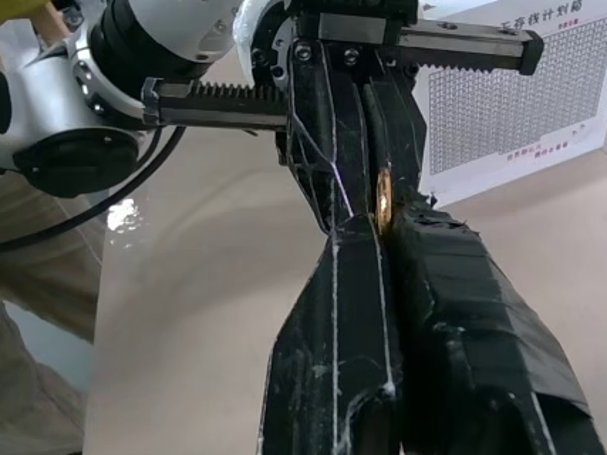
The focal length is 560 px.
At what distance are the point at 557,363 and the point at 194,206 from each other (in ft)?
1.280

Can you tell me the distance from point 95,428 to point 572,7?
366mm

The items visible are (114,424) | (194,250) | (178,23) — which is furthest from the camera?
(194,250)

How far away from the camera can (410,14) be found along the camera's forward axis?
0.152m

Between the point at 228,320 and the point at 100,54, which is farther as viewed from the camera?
the point at 228,320

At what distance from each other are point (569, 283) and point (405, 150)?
25.7cm

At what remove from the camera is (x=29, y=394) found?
73.9 cm

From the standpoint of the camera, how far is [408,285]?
0.238 feet

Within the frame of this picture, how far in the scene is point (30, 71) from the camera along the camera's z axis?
0.297 metres

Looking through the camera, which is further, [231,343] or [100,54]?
[231,343]

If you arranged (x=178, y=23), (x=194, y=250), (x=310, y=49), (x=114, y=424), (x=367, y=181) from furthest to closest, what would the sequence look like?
(x=194, y=250) > (x=114, y=424) > (x=178, y=23) > (x=310, y=49) > (x=367, y=181)

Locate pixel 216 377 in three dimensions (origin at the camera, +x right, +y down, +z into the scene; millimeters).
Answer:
(-49, 84, 327)

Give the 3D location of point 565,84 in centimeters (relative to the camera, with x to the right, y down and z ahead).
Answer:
(16.9, -9.2, 35.0)

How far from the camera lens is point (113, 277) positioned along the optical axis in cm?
39.5

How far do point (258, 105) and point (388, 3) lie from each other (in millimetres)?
49

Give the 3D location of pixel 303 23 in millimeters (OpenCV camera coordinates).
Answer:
(0, -56, 150)

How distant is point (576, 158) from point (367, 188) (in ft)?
1.144

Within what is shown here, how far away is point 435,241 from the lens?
0.076 meters

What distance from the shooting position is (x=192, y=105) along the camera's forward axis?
0.167 metres

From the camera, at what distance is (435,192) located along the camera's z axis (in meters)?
0.366

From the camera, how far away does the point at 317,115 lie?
0.132 m

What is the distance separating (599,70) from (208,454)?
1.083 feet
